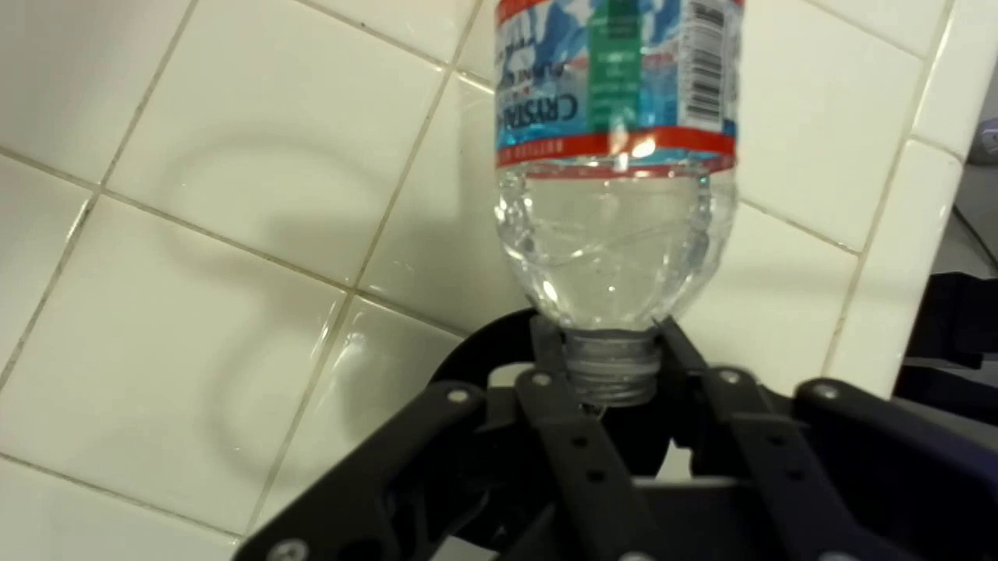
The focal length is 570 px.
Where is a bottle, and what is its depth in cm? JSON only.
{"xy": [618, 67], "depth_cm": 12.6}
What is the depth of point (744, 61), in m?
0.283
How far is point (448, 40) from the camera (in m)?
0.263
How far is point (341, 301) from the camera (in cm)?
24.7
